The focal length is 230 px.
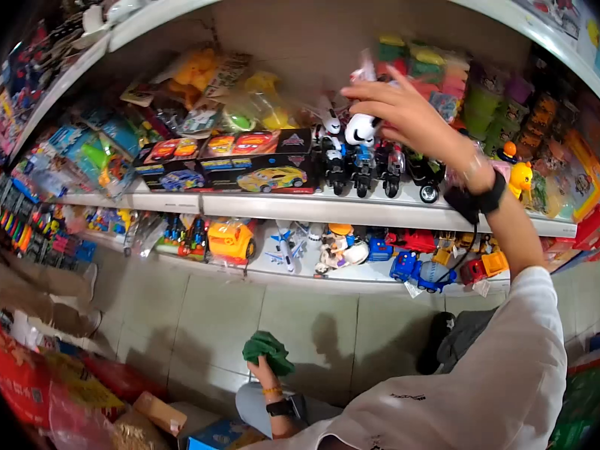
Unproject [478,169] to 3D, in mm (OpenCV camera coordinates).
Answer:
(218, -67, 212)

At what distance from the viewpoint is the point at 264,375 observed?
457mm

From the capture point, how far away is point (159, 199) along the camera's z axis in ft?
1.758

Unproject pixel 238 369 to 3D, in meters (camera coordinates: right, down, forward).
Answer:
(-0.265, 0.609, 0.808)

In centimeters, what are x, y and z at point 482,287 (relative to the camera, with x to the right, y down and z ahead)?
(69.4, 24.5, 65.2)

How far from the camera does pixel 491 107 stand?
0.386 m

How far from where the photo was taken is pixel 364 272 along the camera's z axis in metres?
0.763

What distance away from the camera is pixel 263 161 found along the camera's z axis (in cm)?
40.7

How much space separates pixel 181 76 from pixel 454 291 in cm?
126.4

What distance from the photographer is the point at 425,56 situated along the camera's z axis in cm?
29.2

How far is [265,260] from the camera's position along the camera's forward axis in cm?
82.8

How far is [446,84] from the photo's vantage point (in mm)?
323

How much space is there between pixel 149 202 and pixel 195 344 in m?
0.667

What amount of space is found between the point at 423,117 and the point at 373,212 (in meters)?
0.255

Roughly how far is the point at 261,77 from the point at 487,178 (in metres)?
0.490

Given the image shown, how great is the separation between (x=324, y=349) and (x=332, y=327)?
0.098m

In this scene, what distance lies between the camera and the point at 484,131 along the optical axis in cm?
45.3
